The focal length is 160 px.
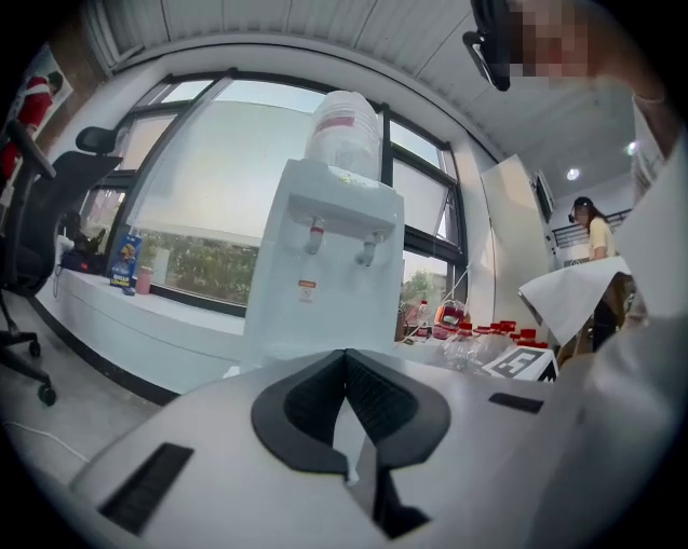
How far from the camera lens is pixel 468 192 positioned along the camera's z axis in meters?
1.280

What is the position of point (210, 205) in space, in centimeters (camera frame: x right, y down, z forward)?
(-77.4, -39.9, 74.3)

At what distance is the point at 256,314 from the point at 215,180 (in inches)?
40.71

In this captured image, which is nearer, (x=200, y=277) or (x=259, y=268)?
(x=259, y=268)

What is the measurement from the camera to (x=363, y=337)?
332 mm

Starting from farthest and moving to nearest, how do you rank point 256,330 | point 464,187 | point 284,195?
point 464,187, point 284,195, point 256,330

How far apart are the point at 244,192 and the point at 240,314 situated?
69.3cm

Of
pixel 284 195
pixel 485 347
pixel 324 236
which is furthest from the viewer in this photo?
pixel 485 347

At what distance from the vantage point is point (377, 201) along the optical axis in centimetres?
34.1

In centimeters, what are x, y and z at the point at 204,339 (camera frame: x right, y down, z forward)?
(-45.1, 21.2, 41.4)

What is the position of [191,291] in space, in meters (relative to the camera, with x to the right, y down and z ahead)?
(-0.806, 0.094, 0.676)

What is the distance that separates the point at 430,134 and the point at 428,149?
0.233 metres

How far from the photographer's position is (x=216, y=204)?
2.481ft

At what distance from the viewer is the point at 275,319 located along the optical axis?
28.1 centimetres

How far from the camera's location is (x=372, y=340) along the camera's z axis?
1.099 ft

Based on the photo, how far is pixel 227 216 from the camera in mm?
775

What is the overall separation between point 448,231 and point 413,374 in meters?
1.761

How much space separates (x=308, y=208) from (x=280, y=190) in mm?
67

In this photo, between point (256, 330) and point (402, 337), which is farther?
point (402, 337)

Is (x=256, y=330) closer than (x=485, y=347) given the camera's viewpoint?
Yes

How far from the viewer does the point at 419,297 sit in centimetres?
131.5

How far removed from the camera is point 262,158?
0.860 metres

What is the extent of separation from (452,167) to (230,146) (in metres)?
2.109
